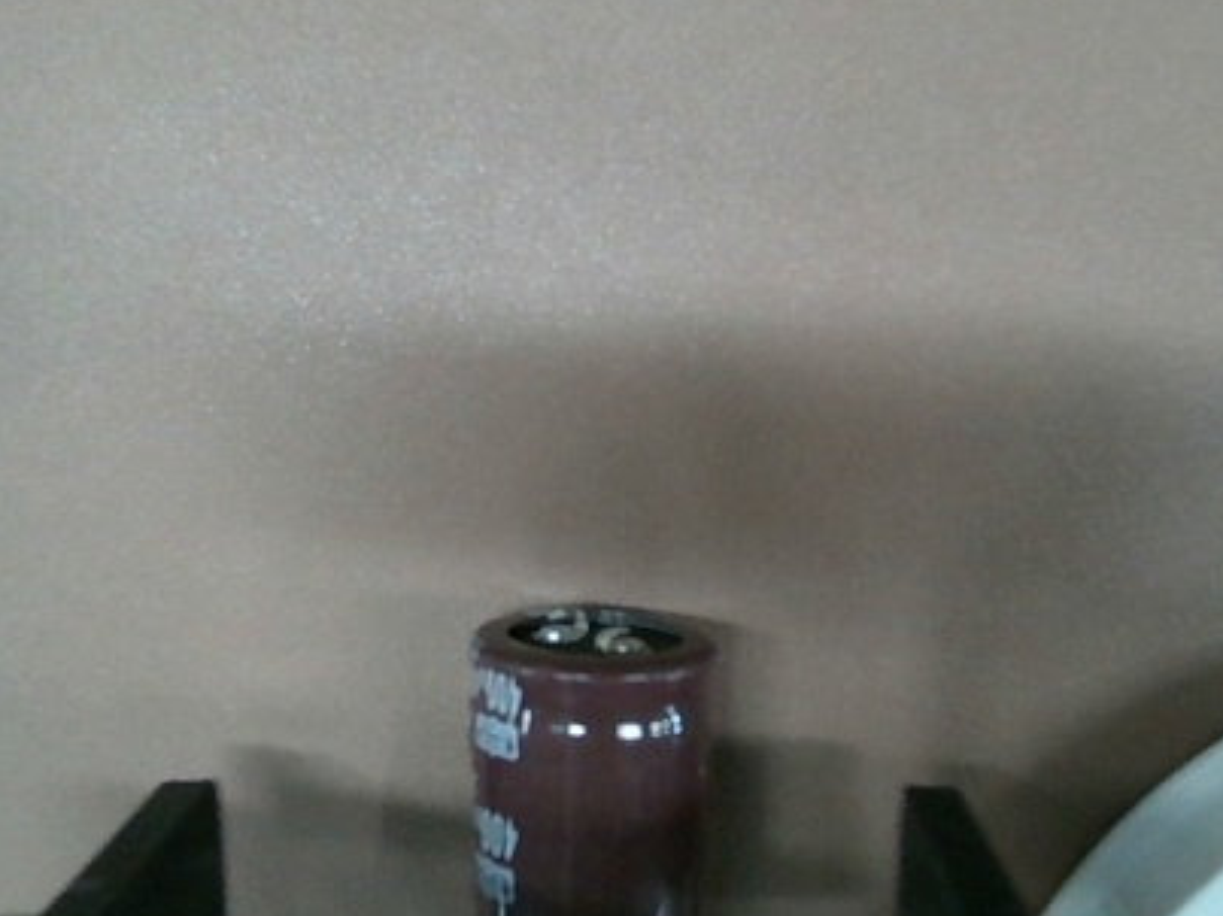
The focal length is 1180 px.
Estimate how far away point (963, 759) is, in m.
0.156
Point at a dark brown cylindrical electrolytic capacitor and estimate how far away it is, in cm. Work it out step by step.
Position in the image: (584, 865)
Edge pixels: (476, 861), (701, 866)
Span in the image = √((701 - 476)² + (866 - 861)²) = 225 px
True span ≈ 2.7 cm
Distance from the camera = focal length × true span / span in the image = 1180 × 2.7 / 225 = 14.2 cm
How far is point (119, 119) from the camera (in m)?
0.160
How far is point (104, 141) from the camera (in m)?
0.160
